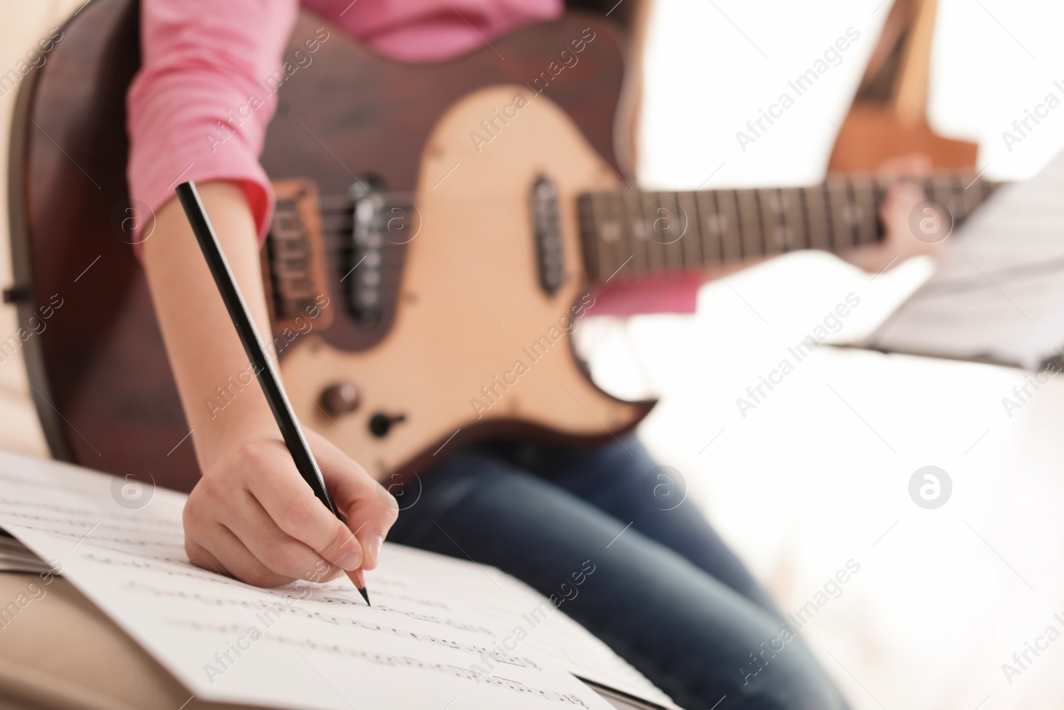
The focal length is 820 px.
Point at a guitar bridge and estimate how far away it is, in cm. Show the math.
Position in the image: (296, 259)
Edges: (294, 179), (298, 331)
Size in the image = √((298 - 294)² + (331 - 179)²) = 152 px
True size ≈ 8.3 cm
Distance = focal length × true size / size in the image = 820 × 8.3 / 152 = 44.8 cm
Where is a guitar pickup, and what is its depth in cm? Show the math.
Position in the image: (366, 252)
Edges: (364, 327), (367, 177)
Size in the image = √((367 - 364)² + (327 - 177)²) = 150 px
True size ≈ 8.6 cm
Distance = focal length × true size / size in the image = 820 × 8.6 / 150 = 47.0 cm
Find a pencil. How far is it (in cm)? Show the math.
Position in the image: (260, 356)
Edges: (183, 184), (368, 603)
Size in the image = √((368 - 183)² + (603 - 184)²) = 458 px
True size ≈ 15.6 cm
Distance = focal length × true size / size in the image = 820 × 15.6 / 458 = 27.9 cm
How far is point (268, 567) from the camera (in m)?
0.277
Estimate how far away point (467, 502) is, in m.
0.472
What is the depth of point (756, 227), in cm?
59.1
